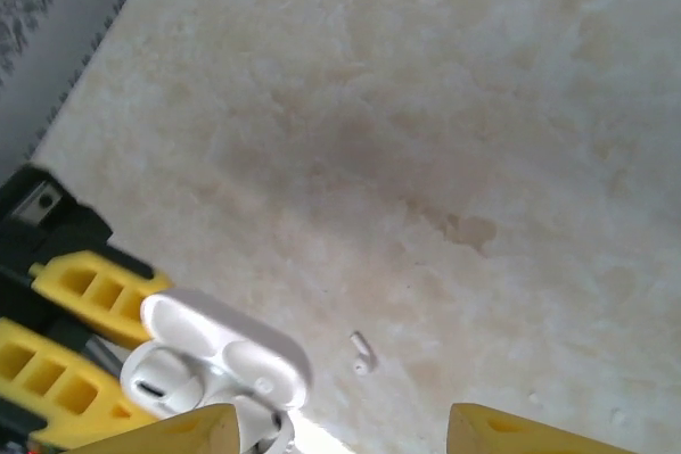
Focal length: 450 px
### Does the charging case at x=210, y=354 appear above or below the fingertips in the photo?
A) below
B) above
B

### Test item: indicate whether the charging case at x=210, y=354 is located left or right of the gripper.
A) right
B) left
B

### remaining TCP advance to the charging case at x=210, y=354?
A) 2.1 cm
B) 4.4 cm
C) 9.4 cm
B

